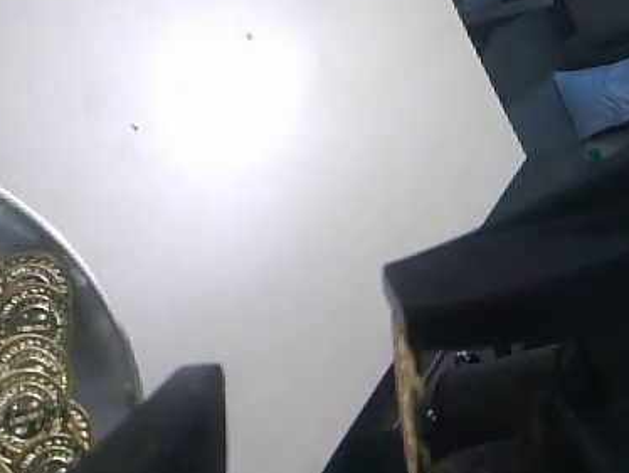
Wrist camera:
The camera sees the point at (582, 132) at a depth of 323.2 centimeters.
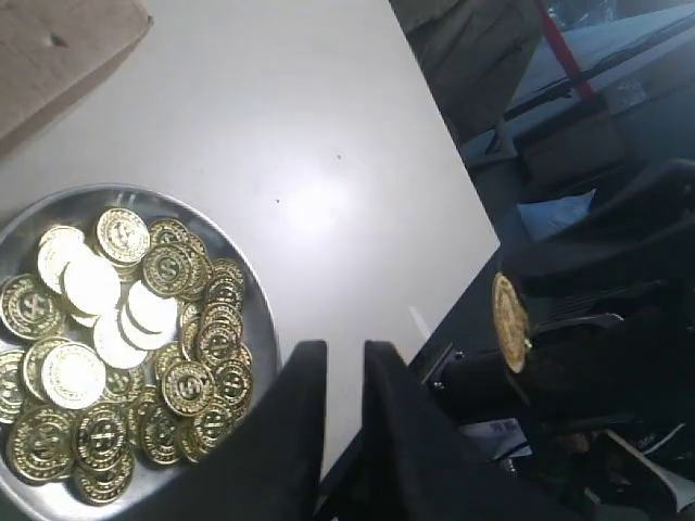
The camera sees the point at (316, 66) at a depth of 61.7 centimeters.
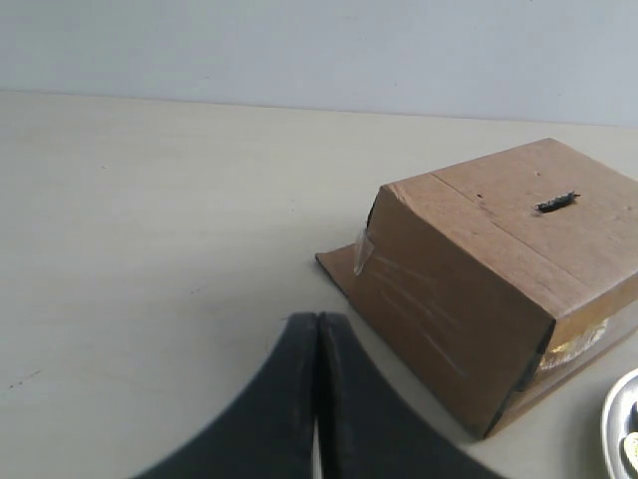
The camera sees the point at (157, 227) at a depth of 42.1 centimeters.
